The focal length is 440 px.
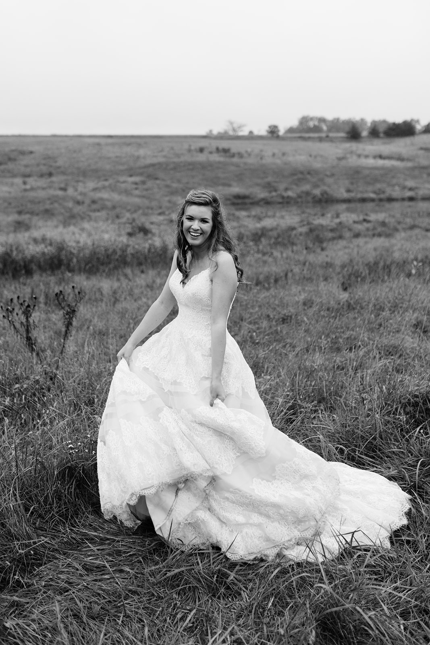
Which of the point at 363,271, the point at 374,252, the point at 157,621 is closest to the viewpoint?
the point at 157,621

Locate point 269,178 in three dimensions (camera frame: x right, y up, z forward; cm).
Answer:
(427, 1137, 3506)

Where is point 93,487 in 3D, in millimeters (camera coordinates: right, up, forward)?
(-866, -1177, 3154)

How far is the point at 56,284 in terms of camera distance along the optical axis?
9461mm

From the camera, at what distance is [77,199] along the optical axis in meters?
25.3

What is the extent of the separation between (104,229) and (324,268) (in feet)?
33.7

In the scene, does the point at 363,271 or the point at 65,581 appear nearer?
the point at 65,581

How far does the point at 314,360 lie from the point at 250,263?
652cm

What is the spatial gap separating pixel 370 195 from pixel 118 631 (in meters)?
31.5

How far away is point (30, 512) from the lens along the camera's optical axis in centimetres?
286

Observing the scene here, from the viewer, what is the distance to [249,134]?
78.4 m

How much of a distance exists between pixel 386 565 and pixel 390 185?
35.6m

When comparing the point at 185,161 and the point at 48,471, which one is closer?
the point at 48,471

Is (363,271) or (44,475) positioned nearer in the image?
(44,475)

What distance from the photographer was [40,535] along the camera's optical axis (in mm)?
2762

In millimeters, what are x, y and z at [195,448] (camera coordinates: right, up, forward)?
(-117, -746, 2617)

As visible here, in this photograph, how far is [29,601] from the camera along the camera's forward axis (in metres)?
2.31

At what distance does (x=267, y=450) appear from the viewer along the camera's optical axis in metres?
2.73

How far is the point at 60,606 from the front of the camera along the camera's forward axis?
2.27m

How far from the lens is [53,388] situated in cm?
421

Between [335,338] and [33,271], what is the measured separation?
8.04 m

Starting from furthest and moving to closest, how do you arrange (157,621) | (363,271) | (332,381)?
(363,271), (332,381), (157,621)

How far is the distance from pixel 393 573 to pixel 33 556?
207cm
